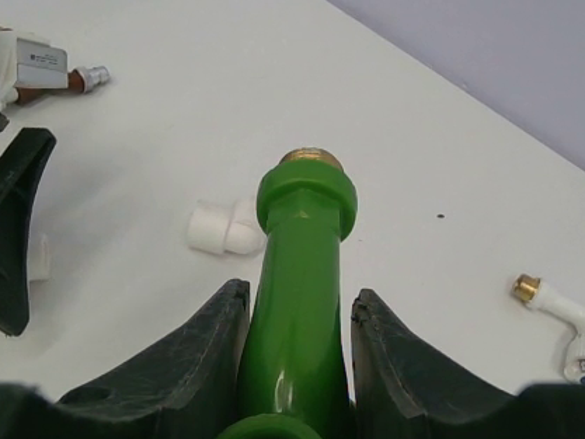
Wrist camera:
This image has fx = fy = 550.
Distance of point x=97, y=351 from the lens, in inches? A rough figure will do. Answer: Depth: 15 in.
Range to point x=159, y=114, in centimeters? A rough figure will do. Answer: 52 cm from the camera.
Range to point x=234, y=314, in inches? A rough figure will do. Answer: It's roughly 5 in from the lens.
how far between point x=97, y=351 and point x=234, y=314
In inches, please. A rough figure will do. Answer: Somewhere around 11 in.
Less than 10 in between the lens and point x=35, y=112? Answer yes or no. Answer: no
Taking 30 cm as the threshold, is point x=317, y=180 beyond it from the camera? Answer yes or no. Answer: no
